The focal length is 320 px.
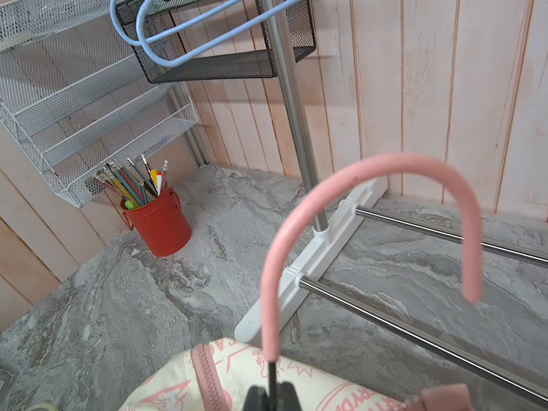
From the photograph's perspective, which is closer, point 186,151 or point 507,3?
point 507,3

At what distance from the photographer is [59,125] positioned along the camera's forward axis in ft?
1.98

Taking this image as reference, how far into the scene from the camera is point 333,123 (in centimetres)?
63.4

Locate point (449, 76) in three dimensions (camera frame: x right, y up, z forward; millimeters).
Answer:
(247, 169, 463)

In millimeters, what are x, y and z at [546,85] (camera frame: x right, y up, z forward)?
(334, 136, 403)

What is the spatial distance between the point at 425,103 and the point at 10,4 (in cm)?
65.6

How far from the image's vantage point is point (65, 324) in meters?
0.57

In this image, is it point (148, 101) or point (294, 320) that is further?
point (148, 101)

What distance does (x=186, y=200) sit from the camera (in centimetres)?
78.5

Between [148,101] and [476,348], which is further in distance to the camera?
[148,101]

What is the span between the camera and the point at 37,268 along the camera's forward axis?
2.173ft

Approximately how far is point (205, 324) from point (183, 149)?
505mm

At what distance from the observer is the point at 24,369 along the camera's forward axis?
1.705ft

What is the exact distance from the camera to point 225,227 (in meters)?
0.66

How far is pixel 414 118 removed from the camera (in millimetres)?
527

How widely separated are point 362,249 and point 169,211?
0.36m

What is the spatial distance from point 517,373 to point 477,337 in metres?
0.05
